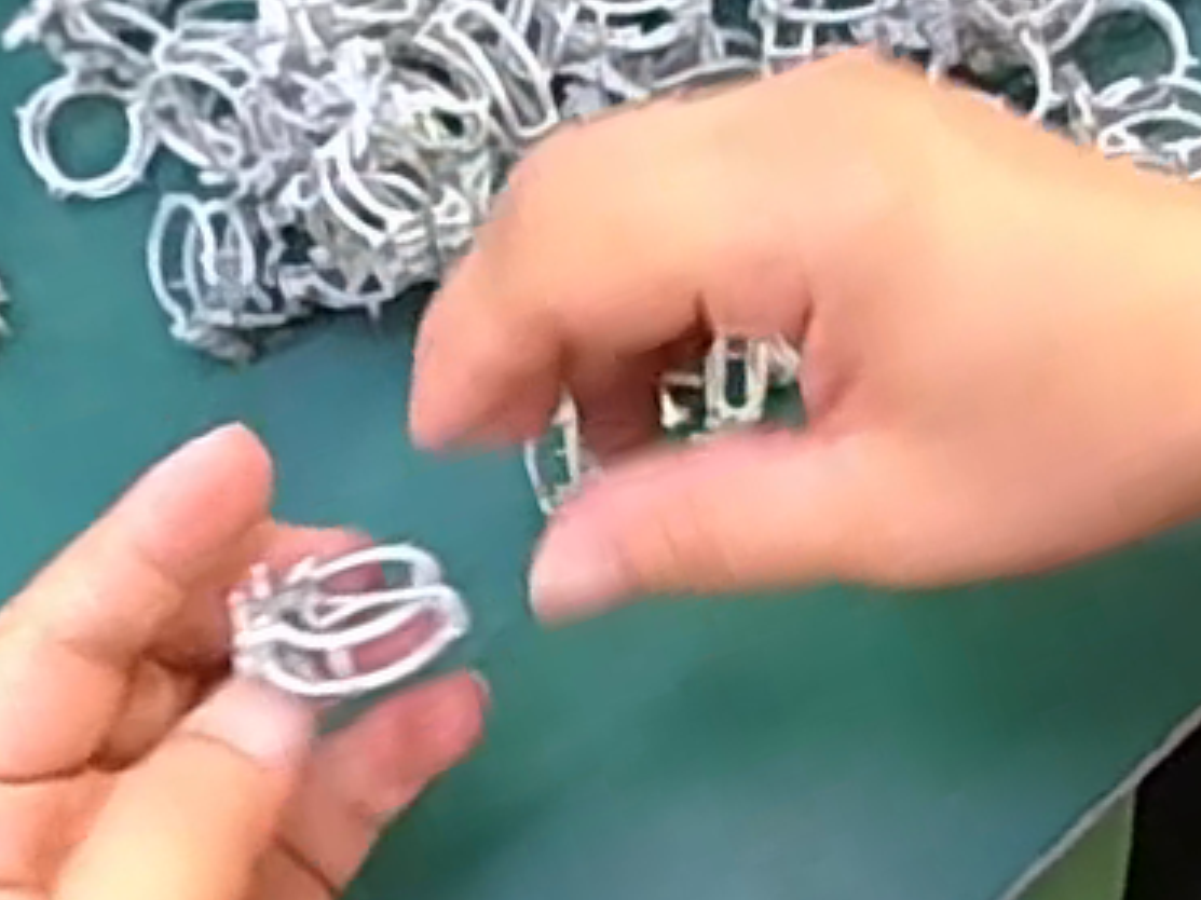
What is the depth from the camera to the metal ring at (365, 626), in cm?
25.5
